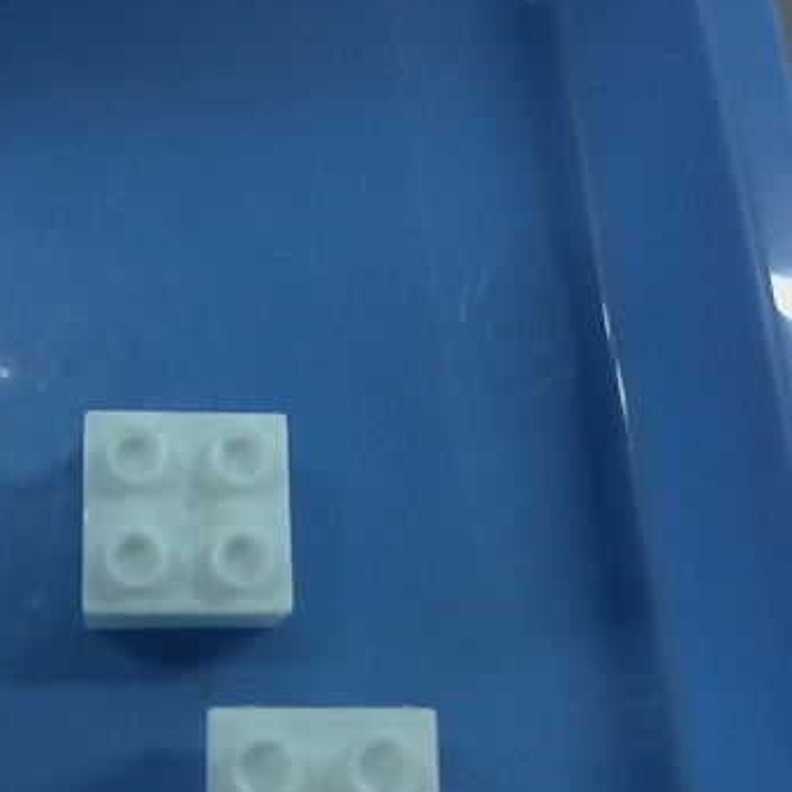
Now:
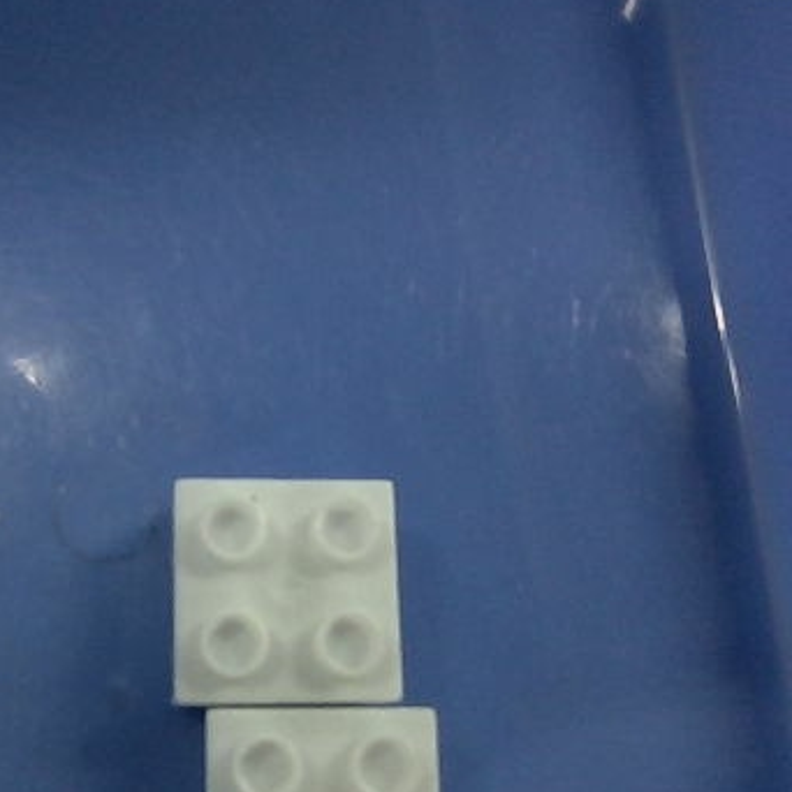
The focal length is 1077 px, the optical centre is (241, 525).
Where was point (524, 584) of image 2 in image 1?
[416, 518]
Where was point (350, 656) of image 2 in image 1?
[244, 570]
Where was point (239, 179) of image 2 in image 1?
[157, 144]
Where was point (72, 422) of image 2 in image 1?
out of view
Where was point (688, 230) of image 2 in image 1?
[574, 197]
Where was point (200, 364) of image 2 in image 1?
[117, 314]
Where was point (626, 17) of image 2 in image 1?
out of view
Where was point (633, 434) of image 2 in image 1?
[519, 382]
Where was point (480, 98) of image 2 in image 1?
[383, 73]
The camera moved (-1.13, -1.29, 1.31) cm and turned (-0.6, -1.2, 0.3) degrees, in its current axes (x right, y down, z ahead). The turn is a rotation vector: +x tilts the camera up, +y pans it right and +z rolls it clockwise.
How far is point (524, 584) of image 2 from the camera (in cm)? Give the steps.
Match in image 1: (416, 518)
Lens distortion: small
With the camera's turn undone = (416, 518) rotated by (0.6, 1.2, -0.3) degrees = (439, 506)
Parallax in x = 439 - 524 = -85 px
Pixels from centre = 439 - 241 = 198 px
Depth = (focal length * move right - pixels from centre * move ahead) / parallax = (1077 * (-1.13) - 198 * 1.31) / (-85) = (-1217.01 - 259.38) / (-85) = -1476.39 / (-85) = 17.4 cm
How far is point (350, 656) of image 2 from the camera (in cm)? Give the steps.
Match in image 1: (244, 570)
Lens distortion: small
With the camera's turn undone = (244, 570) rotated by (0.6, 1.2, -0.3) degrees = (267, 559)
Parallax in y = 559 - 656 = -97 px
Pixels from centre = 559 - 525 = 34 px
Depth = (focal length * move down - pixels from centre * move ahead) / parallax = (1077 * (-1.29) - 34 * 1.31) / (-97) = (-1389.33 - 44.54) / (-97) = -1433.87 / (-97) = 14.8 cm
